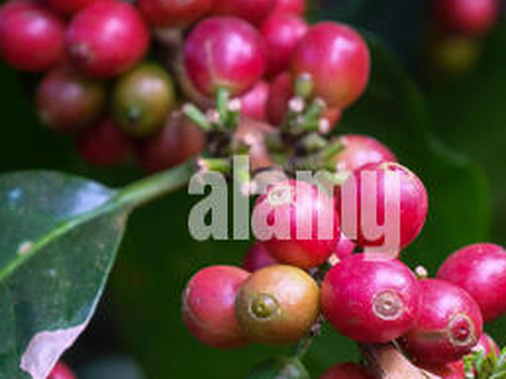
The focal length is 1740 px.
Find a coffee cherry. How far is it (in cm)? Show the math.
Pixel: (371, 299)
Endpoints: (322, 289), (418, 307)
Apparent size = sqrt((418 - 322)**2 + (307 - 289)**2) = 98 px
Physical size ~ 1.5 cm
Distance = focal length * physical size / apparent size = 1740 * 1.5 / 98 = 26.6 cm
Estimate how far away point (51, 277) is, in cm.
31.9
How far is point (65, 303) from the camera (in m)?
0.31
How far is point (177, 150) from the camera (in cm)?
36.0
